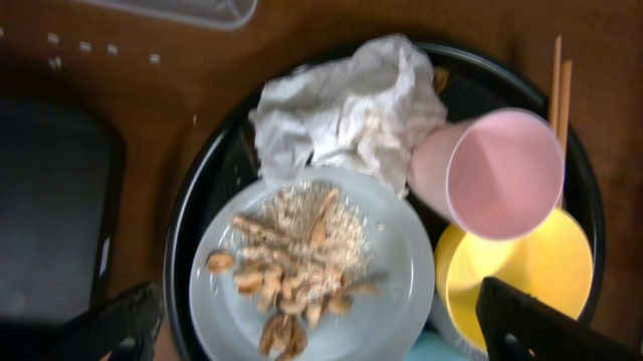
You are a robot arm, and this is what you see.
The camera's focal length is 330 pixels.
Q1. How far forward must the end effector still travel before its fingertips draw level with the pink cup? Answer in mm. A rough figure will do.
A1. 153 millimeters

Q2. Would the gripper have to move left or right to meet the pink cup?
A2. right

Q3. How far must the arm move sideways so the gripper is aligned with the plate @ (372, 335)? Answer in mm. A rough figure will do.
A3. right 43 millimeters

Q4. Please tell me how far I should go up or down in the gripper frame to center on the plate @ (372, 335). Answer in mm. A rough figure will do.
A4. down 167 millimeters

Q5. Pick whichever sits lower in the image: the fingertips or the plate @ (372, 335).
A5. the plate @ (372, 335)

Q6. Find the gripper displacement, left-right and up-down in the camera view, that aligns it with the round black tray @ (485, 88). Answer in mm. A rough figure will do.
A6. right 135 millimeters and up 23 millimeters

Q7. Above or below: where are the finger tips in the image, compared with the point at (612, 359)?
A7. above

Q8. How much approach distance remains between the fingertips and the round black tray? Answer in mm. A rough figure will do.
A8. 204 millimeters

